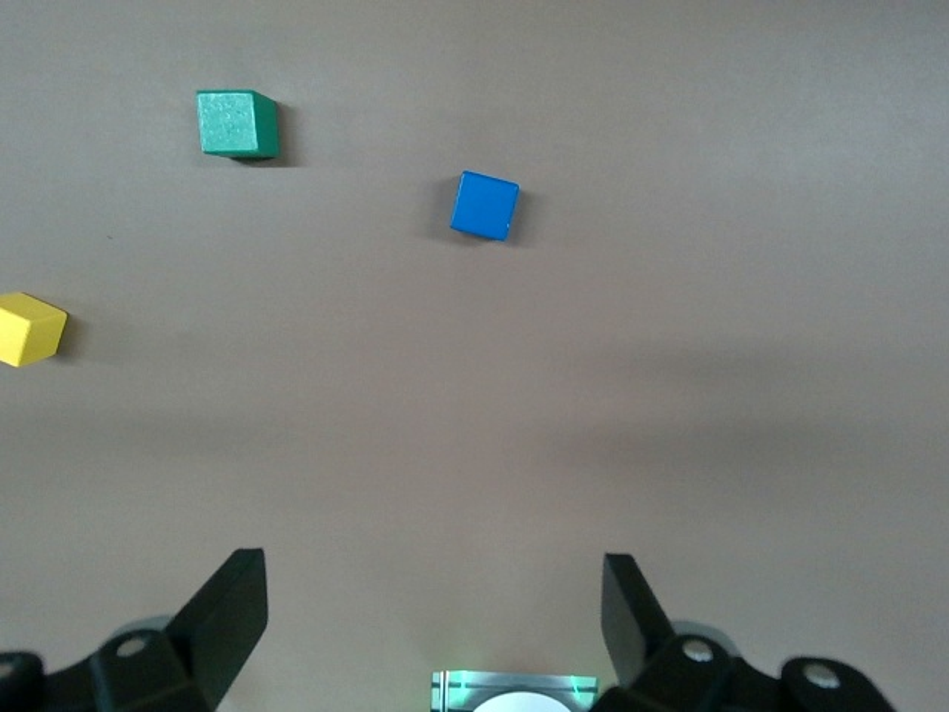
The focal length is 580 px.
If the yellow cube seen at <31, 325> is your reference, is the blue block seen at <485, 200> up or down in this image?
Up.

In the wrist camera image, which vertical direction is the yellow cube seen at <31, 325> from the green cube seen at <235, 117>? Reply with down or up.
Down.

Suppose the fingers open to 0.03 metres. Is the green cube seen at <235, 117> too wide to slip between them? (Y/N)
Y.

In the picture, is the green cube seen at <235, 117> further left or further right than the blue block seen at <485, 200>?
Left.

Which side is the yellow cube seen at <31, 325> on compared to the blue block seen at <485, 200> in the image, right or left?
Left.

Quick check: is the blue block seen at <485, 200> too wide for fingers that open to 0.1 metres? (Y/N)
N.

